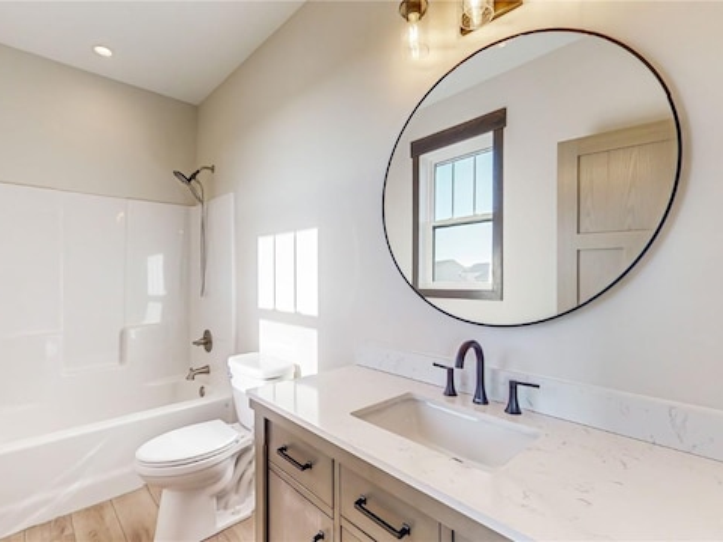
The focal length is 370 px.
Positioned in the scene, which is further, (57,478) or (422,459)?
(57,478)

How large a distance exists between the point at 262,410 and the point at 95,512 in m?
1.48

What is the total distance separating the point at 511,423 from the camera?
1.06m

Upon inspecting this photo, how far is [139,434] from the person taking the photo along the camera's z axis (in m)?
2.06

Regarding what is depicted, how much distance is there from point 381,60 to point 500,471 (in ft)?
5.15

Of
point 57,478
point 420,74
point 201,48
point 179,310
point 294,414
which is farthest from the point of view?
point 179,310

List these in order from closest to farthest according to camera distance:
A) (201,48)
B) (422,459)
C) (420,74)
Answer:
(422,459), (420,74), (201,48)

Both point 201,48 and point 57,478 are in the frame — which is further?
point 201,48

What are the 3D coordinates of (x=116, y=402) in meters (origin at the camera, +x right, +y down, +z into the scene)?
(-1.84, 0.99, 2.66)

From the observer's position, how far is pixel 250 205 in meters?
2.45

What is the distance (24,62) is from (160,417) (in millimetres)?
2500

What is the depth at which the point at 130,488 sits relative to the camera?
2.05m

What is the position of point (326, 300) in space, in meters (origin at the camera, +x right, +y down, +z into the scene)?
(-0.19, 0.15, 1.86)

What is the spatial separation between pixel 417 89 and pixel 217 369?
2.32m

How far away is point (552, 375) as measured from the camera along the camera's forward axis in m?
1.12

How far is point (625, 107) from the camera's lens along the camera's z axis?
39.8 inches

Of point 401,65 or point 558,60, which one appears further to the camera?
point 401,65

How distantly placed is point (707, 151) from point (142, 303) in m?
3.25

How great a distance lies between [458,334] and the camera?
1.34 metres

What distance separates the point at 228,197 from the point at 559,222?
224cm

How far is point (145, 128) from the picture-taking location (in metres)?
2.86

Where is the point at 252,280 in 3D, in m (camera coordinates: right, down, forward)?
(-0.73, 0.06, 2.42)

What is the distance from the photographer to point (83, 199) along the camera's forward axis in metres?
2.56
